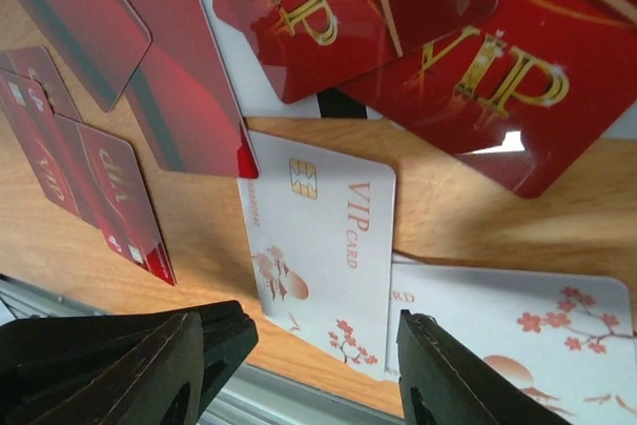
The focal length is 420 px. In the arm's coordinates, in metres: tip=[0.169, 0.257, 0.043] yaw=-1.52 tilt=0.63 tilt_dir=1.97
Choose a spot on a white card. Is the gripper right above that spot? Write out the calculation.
White card: pixel (317, 207)
Where the gripper would land: (366, 249)
Offset right in the picture ≈ -0.017 m
Offset up in the picture ≈ 0.008 m
Picture right, in the arm's axes = (cos(yaw), sin(yaw)) = (cos(-1.52), sin(-1.52)) = (0.051, -0.999)
Picture up, in the arm's axes = (-sin(yaw), cos(yaw)) = (0.999, 0.051)
Move = offset right × picture right + offset up × picture up = -0.017 × (0.051, -0.999) + 0.008 × (0.999, 0.051) = (0.007, 0.017) m
Goal = tip + move = (0.169, 0.257) + (0.007, 0.017) = (0.176, 0.274) m
Distance to move = √(0.007² + 0.017²) = 0.018 m
Lined up (within 0.02 m)? 0.018 < 0.02, so yes
